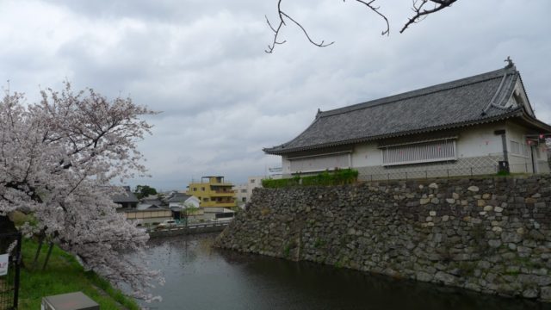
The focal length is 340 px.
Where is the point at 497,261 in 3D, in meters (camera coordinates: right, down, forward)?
(6.98, 3.35, 10.76)

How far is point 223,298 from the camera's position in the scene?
11.2m

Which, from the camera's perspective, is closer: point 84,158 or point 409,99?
point 84,158

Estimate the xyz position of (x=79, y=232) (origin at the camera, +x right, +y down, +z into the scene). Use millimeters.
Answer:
(-4758, 1872, 8305)

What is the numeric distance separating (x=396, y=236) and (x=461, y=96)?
24.7 ft

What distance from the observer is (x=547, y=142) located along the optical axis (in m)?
19.7

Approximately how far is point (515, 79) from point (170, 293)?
16572 millimetres

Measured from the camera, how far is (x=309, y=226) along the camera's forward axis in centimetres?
1709

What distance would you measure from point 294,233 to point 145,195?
57.9 metres

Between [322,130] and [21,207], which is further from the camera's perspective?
[322,130]

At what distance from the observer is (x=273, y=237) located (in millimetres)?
18531

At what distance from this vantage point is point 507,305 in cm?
961

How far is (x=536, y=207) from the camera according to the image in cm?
1061

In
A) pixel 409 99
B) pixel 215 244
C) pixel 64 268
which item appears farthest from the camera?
pixel 215 244

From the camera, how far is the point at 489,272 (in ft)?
35.3

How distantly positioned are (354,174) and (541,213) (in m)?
7.70

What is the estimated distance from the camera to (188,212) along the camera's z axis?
3756 cm

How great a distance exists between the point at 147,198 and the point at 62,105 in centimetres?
5687

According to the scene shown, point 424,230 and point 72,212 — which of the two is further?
point 424,230

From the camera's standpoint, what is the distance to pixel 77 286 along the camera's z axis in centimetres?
774

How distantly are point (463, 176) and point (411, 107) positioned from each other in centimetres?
534

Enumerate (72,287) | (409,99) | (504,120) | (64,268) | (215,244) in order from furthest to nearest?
(215,244), (409,99), (504,120), (64,268), (72,287)

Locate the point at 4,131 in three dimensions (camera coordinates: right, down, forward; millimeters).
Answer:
(-6117, -535, 7723)
